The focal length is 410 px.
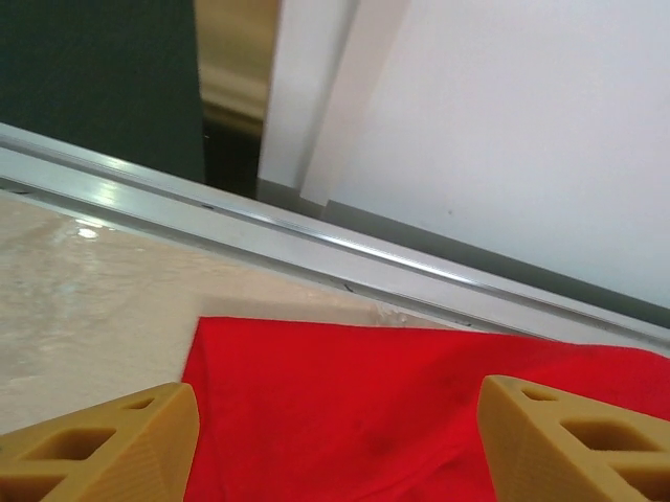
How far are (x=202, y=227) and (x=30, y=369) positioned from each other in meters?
0.119

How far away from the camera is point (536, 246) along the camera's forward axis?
0.345 m

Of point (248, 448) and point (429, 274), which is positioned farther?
point (429, 274)

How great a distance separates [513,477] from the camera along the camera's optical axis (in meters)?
0.078

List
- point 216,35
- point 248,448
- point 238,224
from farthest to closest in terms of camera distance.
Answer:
point 238,224
point 216,35
point 248,448

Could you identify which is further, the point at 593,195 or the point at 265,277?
the point at 593,195

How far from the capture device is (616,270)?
0.346 metres

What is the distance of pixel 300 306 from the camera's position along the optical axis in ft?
0.836

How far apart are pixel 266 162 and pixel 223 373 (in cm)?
17.6

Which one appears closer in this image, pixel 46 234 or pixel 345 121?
pixel 46 234

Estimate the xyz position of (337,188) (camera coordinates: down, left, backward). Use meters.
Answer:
(-0.050, -0.006, -0.344)

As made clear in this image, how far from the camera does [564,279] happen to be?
373mm

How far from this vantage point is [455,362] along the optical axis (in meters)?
0.254

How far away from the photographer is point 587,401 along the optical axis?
0.252 ft

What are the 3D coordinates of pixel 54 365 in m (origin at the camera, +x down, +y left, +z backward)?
(0.061, 0.144, -0.210)

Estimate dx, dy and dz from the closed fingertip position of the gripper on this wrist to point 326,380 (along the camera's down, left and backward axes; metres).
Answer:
(0.041, 0.003, -0.138)

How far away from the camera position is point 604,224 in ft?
0.994

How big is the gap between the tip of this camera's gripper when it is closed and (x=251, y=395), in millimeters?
143

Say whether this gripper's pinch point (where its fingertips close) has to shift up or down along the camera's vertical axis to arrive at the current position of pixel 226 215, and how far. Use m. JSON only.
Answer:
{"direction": "up", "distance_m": 0.056}

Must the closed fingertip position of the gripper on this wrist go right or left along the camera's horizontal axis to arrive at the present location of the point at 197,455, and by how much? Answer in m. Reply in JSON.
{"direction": "left", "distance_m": 0.068}

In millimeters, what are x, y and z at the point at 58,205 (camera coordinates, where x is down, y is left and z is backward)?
(-27, 169, -250)

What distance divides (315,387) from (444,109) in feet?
0.608

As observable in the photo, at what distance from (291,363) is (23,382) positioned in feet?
0.446

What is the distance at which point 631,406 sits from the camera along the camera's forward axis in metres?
0.269

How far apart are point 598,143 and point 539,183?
46 millimetres

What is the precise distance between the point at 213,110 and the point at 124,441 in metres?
0.263

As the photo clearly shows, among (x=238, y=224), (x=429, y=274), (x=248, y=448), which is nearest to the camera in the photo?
(x=248, y=448)
